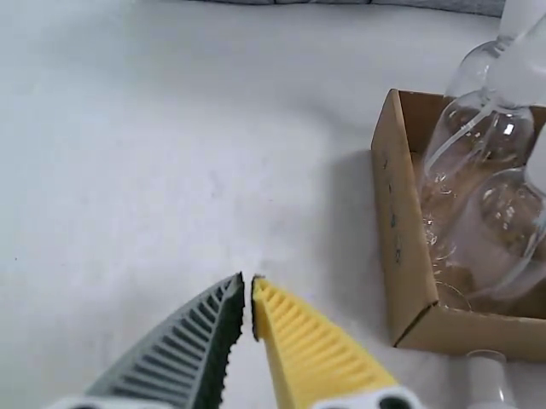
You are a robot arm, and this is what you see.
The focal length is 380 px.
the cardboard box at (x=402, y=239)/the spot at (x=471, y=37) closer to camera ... The cardboard box at (x=402, y=239).
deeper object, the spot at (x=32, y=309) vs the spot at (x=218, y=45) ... The spot at (x=218, y=45).
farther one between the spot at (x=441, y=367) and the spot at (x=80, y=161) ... The spot at (x=80, y=161).
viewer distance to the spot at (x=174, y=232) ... 250 millimeters.
